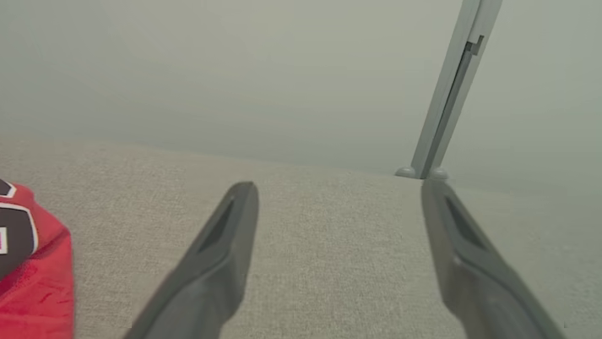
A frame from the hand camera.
Measured from the camera, pixel column 576, row 287 is 0.321 meters away.
Measured from the camera, pixel column 46, row 166 is 0.388 meters away.
Measured from the camera, pixel column 293, row 70 is 0.693 meters away.
Measured from the camera, pixel column 118, row 18 is 0.645 meters away.
Measured from the camera, pixel column 577, row 290 is 0.317 meters away.
Measured from the camera, pixel column 296, row 305 is 0.269 meters away.
The distance between the camera and pixel column 367, row 225 comes out to 0.362 meters.
